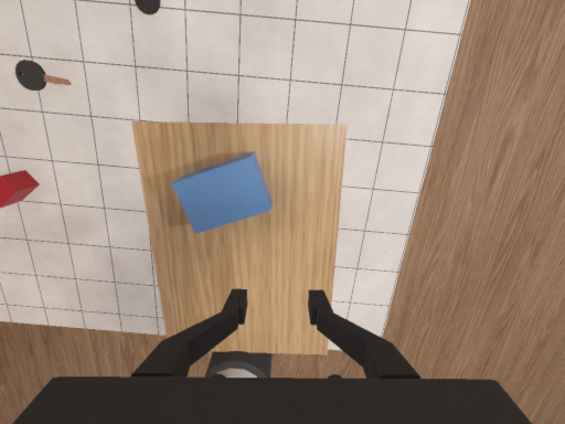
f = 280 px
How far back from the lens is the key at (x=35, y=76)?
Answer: It's about 26.9 centimetres away.
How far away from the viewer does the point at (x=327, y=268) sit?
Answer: The point at (x=327, y=268) sits about 33.6 centimetres away.
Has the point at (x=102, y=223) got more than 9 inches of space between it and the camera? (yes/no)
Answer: Yes.
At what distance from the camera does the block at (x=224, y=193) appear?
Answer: Roughly 27.1 centimetres from the viewpoint.
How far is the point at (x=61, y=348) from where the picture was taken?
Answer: About 122.0 centimetres.
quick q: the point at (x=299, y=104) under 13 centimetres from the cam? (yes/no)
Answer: No.
